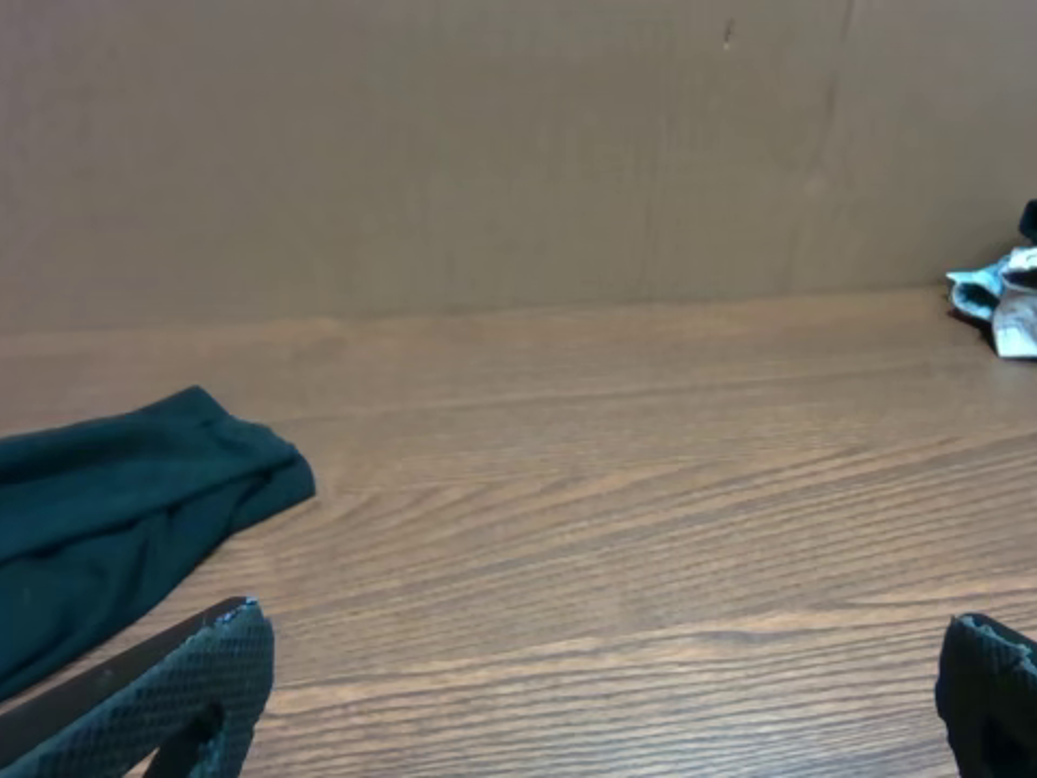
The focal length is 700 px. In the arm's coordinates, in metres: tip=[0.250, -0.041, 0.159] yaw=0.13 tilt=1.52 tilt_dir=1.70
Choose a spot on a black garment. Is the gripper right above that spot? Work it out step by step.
Black garment: pixel (74, 515)
Spot straight below the gripper: below the picture
Offset right in the picture ~ -0.242 m
Offset up in the picture ~ 0.188 m
Picture right, in the arm's axes = (cos(yaw), sin(yaw)) = (cos(0.13), sin(0.13)) = (0.992, 0.130)
Picture up, in the arm's axes = (-sin(yaw), cos(yaw)) = (-0.130, 0.992)
Move = offset right * picture right + offset up * picture up = -0.242 * (0.992, 0.130) + 0.188 * (-0.130, 0.992) = (-0.265, 0.155) m
Target = tip + move = (0.250, -0.041) + (-0.265, 0.155) = (-0.015, 0.114) m
Length of the move = sqrt((-0.265)**2 + 0.155**2) = 0.307 m
Lined up (within 0.02 m)? 0.307 >= 0.02, so no
